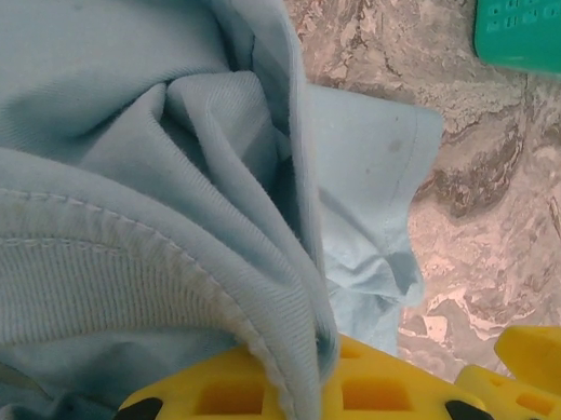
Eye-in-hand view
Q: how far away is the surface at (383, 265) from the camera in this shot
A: approx. 23.7 cm
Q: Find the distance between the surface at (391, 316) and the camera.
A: approx. 26.3 cm
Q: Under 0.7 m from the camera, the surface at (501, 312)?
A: yes
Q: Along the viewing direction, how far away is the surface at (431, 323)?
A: approx. 31.2 cm
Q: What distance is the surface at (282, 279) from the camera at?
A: approx. 6.6 cm
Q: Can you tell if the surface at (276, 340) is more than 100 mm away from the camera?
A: no
